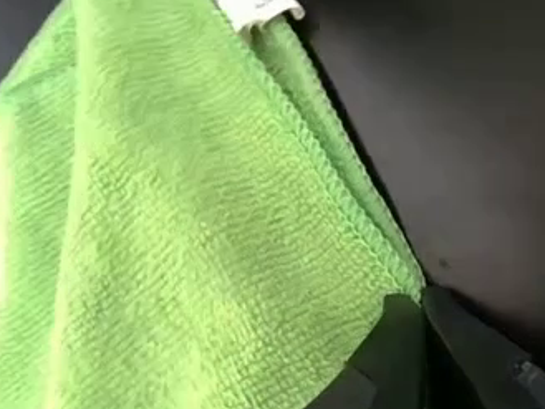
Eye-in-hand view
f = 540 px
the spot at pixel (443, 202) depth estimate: 0.099 metres
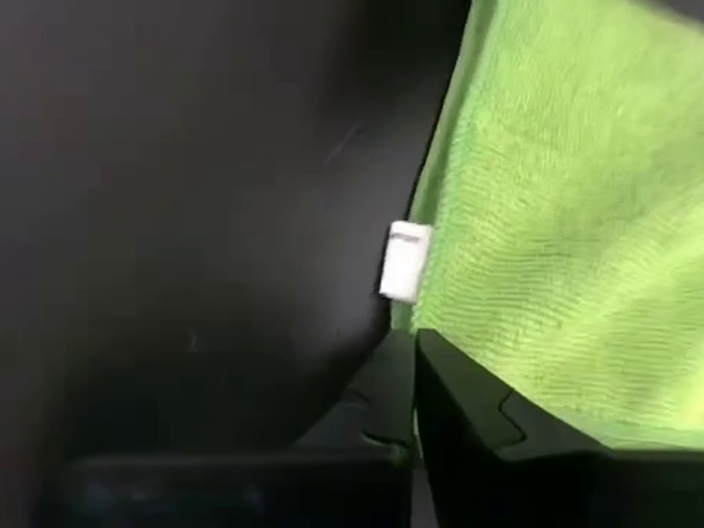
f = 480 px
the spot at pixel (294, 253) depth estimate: 0.131 metres
